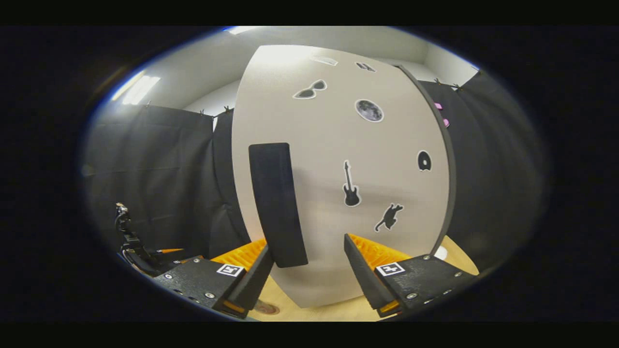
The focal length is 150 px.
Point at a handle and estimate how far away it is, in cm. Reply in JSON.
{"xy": [276, 203], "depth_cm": 11.5}
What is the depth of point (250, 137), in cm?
13.8
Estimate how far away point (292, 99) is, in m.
0.135
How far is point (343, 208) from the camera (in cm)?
15.2
